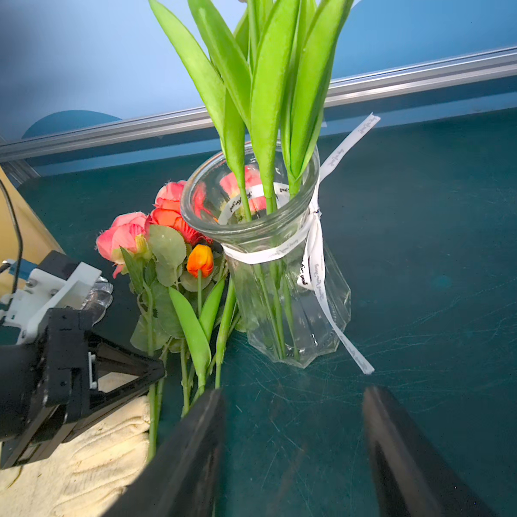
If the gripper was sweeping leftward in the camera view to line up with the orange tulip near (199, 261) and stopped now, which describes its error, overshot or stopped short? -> stopped short
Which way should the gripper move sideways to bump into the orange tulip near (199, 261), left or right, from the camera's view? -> left
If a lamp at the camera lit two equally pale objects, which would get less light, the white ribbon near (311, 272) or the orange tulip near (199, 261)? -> the orange tulip
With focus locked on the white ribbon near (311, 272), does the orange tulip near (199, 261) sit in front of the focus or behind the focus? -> behind the focus
